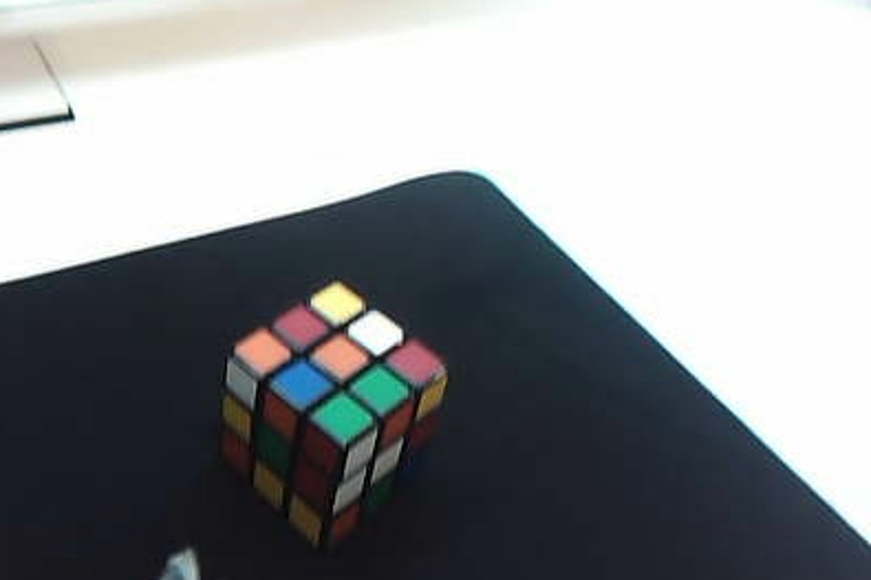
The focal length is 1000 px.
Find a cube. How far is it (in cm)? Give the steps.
Position in the image: (331, 400)
Opposite edges: (252, 485), (401, 329)
Apparent size = sqrt((401 - 252)^2 + (485 - 329)^2) = 216 px
Real size ≈ 7.9 cm
Distance from the camera = focal length * real size / apparent size = 1000 * 7.9 / 216 = 36.6 cm
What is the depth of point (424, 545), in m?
0.361
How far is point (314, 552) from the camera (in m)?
0.355
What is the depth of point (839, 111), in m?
0.649
